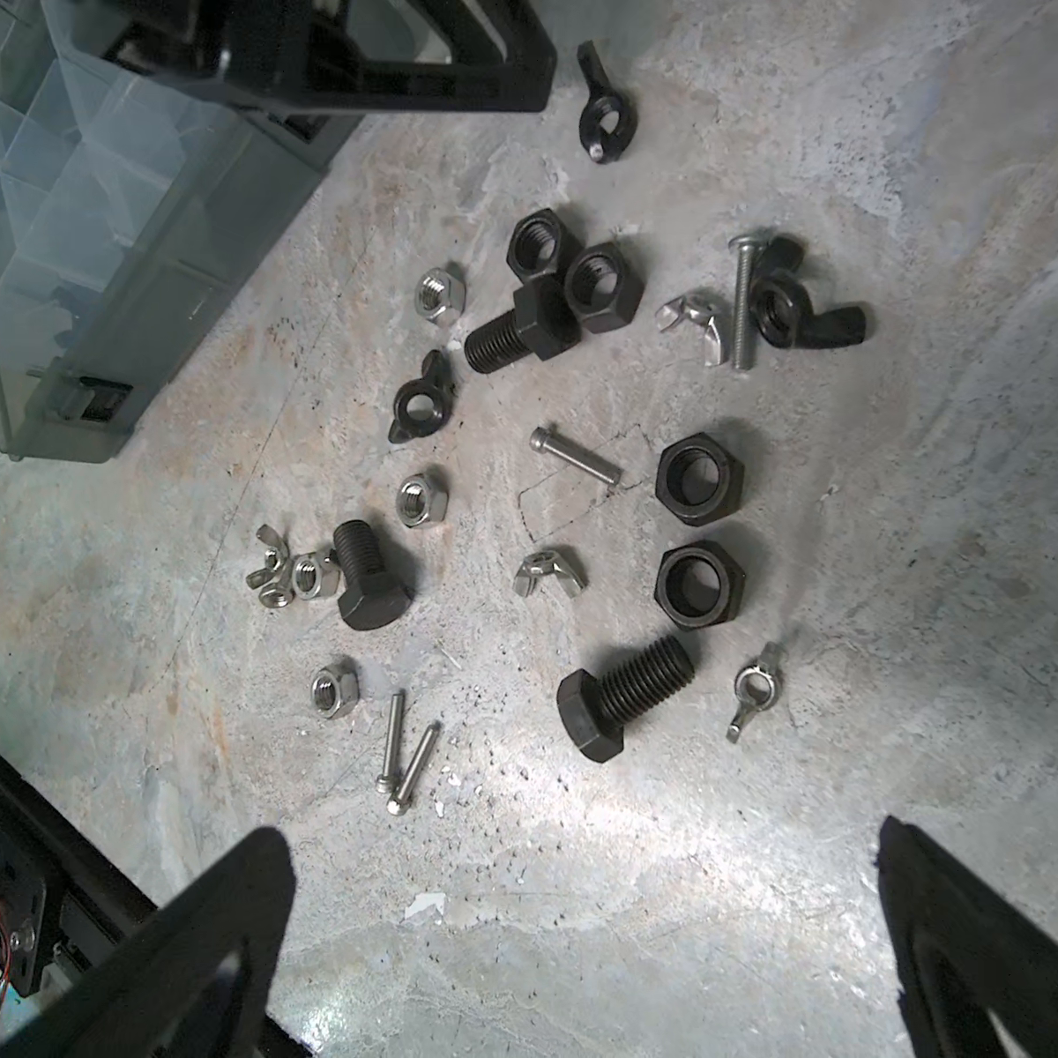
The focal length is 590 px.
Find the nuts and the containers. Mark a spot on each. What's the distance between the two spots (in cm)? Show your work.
Nuts: pixel (697, 478), depth: about 18.7 cm
Containers: pixel (76, 240), depth: about 30.7 cm
Difference in the image plane: about 32.1 cm
Depth difference = 30.7 - 18.7 = 12.0 cm
Total distance = sqrt(difference in the image plane^2 + depth difference^2) = sqrt(32.1^2 + 12.0^2) = 34.3 cm
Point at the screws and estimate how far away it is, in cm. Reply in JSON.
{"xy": [622, 703], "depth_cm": 18.0}
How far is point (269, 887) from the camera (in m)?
0.093
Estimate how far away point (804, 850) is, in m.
0.168
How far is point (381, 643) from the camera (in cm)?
25.0
